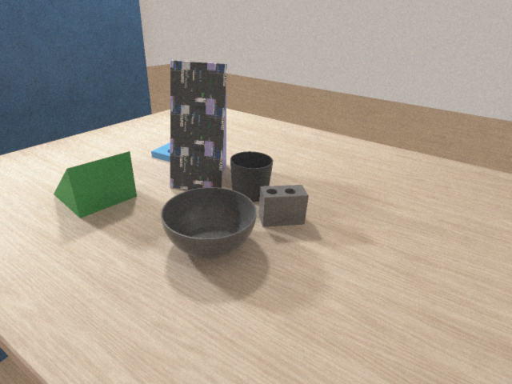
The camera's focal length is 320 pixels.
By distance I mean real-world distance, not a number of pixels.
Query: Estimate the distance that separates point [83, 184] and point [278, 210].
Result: 27 cm
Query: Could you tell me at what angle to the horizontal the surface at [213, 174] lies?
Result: 75 deg
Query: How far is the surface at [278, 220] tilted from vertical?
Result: 0 deg
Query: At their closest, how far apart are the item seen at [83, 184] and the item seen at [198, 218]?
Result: 11 cm
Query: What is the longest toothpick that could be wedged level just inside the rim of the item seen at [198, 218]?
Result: 11 cm
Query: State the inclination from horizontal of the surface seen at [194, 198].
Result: 80 deg
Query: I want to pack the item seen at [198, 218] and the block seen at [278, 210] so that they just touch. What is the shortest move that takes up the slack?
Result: 2 cm
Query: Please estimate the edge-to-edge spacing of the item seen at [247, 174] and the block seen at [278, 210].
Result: 3 cm
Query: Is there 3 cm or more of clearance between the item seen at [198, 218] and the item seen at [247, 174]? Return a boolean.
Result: True
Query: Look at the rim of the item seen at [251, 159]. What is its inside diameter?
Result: 6 cm
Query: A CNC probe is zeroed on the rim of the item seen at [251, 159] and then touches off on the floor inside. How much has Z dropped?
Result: 6 cm
